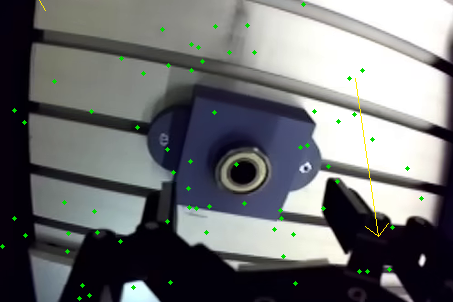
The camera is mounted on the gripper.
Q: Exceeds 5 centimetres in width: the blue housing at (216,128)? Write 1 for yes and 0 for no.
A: 1
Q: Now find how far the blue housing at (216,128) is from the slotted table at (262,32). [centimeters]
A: The distance separating the slotted table at (262,32) and the blue housing at (216,128) is roughly 6.4 centimetres.
